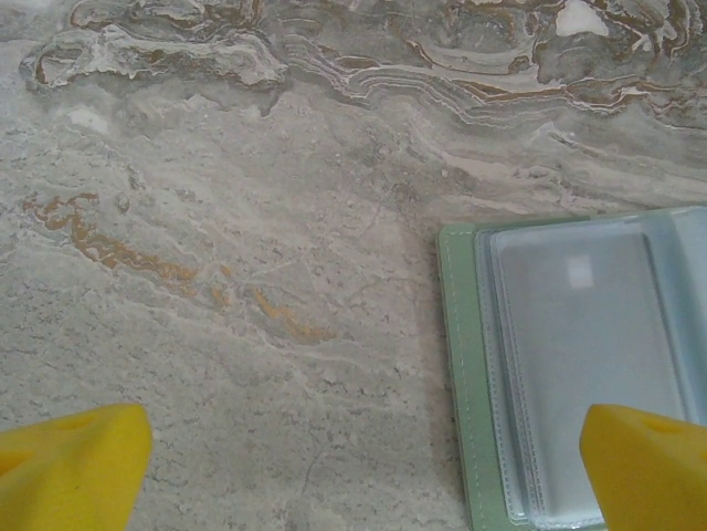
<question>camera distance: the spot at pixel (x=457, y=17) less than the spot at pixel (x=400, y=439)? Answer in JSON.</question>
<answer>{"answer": false}</answer>
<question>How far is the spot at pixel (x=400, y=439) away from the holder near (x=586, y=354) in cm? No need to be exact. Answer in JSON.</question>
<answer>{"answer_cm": 7}</answer>
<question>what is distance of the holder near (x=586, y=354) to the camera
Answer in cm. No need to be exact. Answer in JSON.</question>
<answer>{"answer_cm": 14}</answer>
